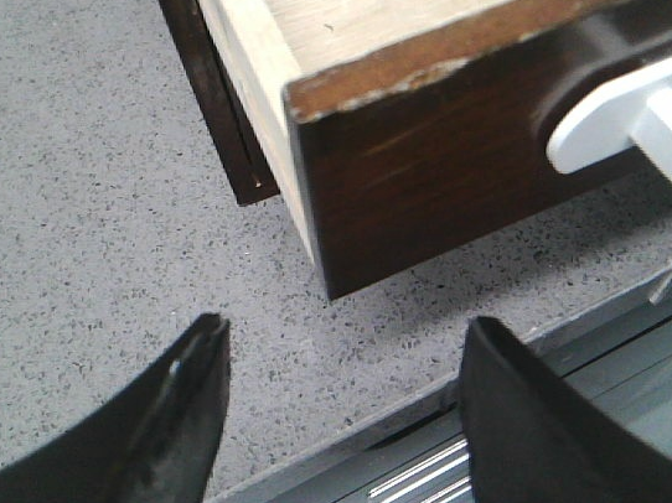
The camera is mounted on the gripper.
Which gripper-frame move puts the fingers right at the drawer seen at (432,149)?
1.8 centimetres to the right; 3.6 centimetres up; 1.6 centimetres forward
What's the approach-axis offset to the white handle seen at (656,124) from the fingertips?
around 3.2 centimetres
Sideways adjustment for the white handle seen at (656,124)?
6.9 centimetres to the right
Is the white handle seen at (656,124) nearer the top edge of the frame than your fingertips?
yes
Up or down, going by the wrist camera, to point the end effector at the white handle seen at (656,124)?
up
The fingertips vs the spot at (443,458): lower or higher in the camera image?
higher
